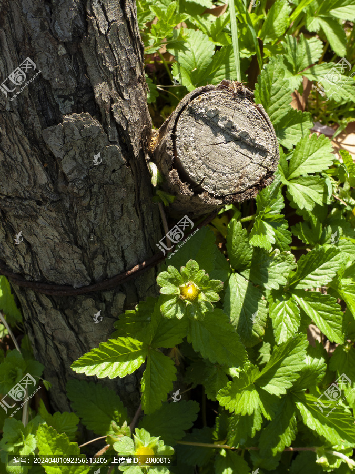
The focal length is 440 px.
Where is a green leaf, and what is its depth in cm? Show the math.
Pixel: (281, 105)
Endpoints: (264, 66), (296, 142)
Size in the image = sqrt((296 - 264)^2 + (142 - 66)^2) = 82 px
Real size ≈ 4.4 cm
Distance from the camera = focal length * real size / size in the image = 440 * 4.4 / 82 = 23.6 cm
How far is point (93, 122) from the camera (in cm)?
16.3
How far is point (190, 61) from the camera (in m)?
0.235
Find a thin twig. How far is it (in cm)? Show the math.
Pixel: (135, 418)
Endpoints: (130, 431), (141, 404)
Size in the image = sqrt((141 - 130)^2 + (431 - 404)^2) = 29 px
Real size ≈ 1.5 cm
Distance from the camera = focal length * real size / size in the image = 440 * 1.5 / 29 = 22.8 cm
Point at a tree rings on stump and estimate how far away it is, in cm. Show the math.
Pixel: (216, 149)
Endpoints: (177, 212), (251, 91)
Size in the image = sqrt((251 - 177)^2 + (212 - 91)^2) = 142 px
Real size ≈ 5.7 cm
Distance from the camera = focal length * real size / size in the image = 440 * 5.7 / 142 = 17.7 cm
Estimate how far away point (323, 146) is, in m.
0.243
